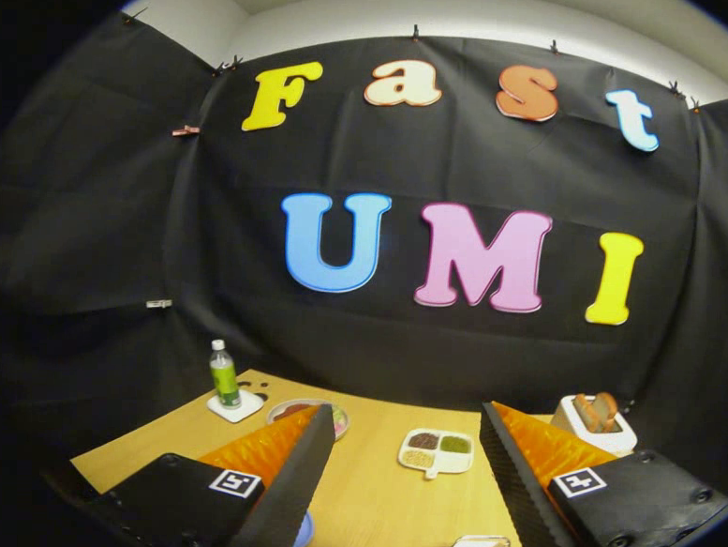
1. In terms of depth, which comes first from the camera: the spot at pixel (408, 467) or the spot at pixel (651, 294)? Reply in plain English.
Between the spot at pixel (408, 467) and the spot at pixel (651, 294), the one closer to the camera is the spot at pixel (408, 467).
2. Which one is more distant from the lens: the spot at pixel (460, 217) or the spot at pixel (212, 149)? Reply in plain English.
Looking at the spot at pixel (460, 217) and the spot at pixel (212, 149), the one further back is the spot at pixel (212, 149).
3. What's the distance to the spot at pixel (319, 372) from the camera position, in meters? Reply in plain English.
Along the camera's viewing axis, the spot at pixel (319, 372) is 0.912 m out.
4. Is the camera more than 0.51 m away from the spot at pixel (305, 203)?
Yes
